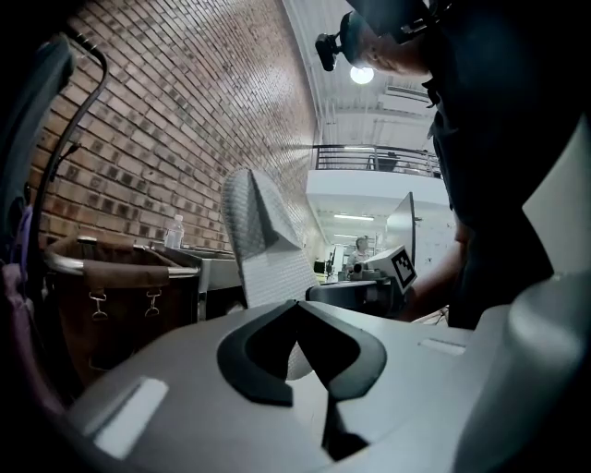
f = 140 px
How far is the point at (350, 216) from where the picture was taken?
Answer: 400.1 cm, roughly.
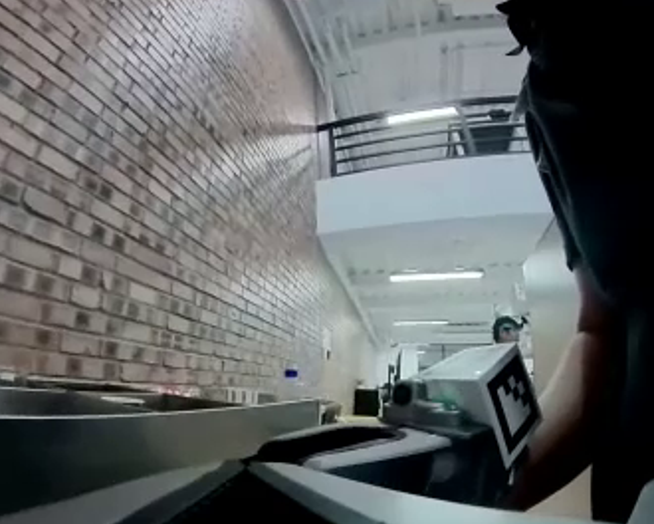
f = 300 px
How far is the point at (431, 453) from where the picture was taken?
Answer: 16.2 cm, roughly.
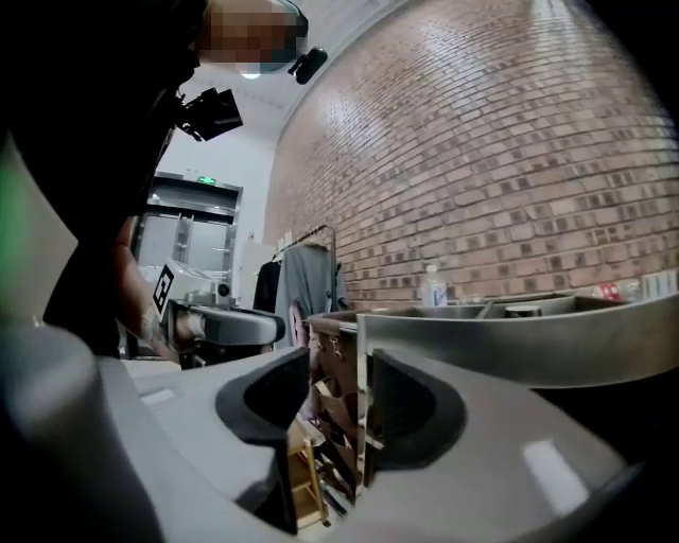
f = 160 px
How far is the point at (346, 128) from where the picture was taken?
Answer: 116.8 cm, roughly.
